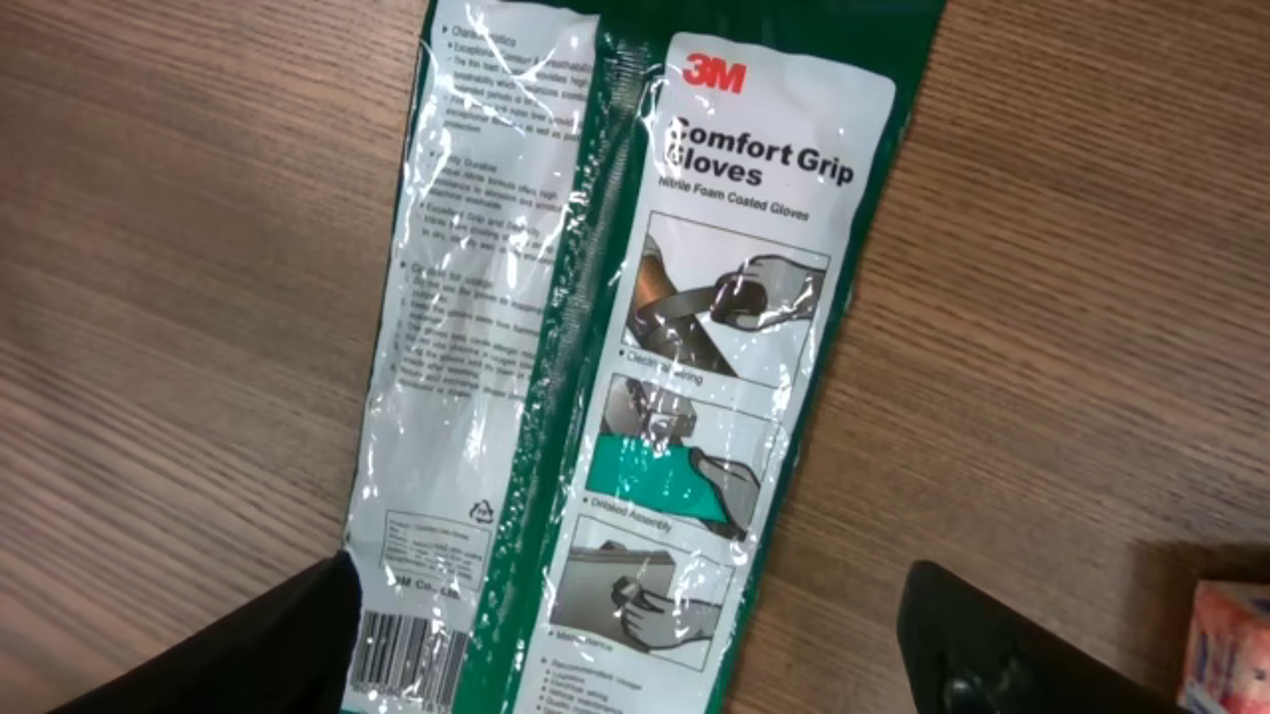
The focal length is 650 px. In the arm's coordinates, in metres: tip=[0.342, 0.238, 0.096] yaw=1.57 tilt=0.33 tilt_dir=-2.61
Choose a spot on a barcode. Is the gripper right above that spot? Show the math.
Barcode: pixel (407, 657)
Where the gripper would land: (685, 430)
Error right in the image ≈ -0.092 m
Error up in the image ≈ -0.084 m
Image right, in the arm's axes = (cos(yaw), sin(yaw)) = (cos(1.57), sin(1.57)) = (0.001, 1.000)
Image up, in the arm's axes = (-sin(yaw), cos(yaw)) = (-1.000, 0.001)
Move = error right × image right + error up × image up = -0.092 × (0.001, 1.000) + (-0.084) × (-1.000, 0.001) = (0.084, -0.092) m
Goal = tip + move = (0.342, 0.238) + (0.084, -0.092) = (0.426, 0.146) m
Length of the move = √(0.084² + (-0.092)²) = 0.125 m
Lined up (within 0.02 m)? 0.125 ≥ 0.02, so no
